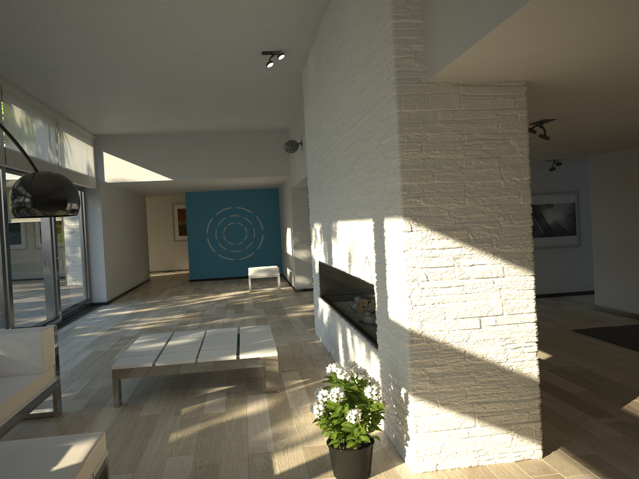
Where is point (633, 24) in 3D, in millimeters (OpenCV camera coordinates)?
(1161, -768, 2044)

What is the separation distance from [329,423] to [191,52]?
4.13 metres

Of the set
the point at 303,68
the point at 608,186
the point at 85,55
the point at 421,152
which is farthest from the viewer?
the point at 608,186

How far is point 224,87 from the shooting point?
699cm

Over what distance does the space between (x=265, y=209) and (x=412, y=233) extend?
11167 millimetres

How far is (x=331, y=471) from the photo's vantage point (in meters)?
2.85

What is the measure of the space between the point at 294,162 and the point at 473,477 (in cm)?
724

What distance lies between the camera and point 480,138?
281 cm

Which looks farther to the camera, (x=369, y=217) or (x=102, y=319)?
(x=102, y=319)

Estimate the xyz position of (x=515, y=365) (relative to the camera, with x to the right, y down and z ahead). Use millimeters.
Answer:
(1005, 686, 2843)

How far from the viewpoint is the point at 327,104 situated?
15.5 feet

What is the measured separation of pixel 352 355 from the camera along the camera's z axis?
4.24 m

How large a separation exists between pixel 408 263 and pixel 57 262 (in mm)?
6708

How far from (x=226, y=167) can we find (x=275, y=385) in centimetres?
660

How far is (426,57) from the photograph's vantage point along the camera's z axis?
8.97 ft

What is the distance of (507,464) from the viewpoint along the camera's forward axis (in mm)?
2817

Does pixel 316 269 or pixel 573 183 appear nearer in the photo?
pixel 316 269

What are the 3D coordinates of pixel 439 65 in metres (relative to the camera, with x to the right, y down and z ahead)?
(0.56, -0.77, 2.57)

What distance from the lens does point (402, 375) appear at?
114 inches

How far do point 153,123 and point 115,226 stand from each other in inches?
112

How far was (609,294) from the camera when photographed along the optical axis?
679cm

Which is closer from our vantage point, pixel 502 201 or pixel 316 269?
pixel 502 201

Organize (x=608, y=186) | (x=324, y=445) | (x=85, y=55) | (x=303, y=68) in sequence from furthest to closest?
(x=608, y=186) > (x=303, y=68) > (x=85, y=55) > (x=324, y=445)
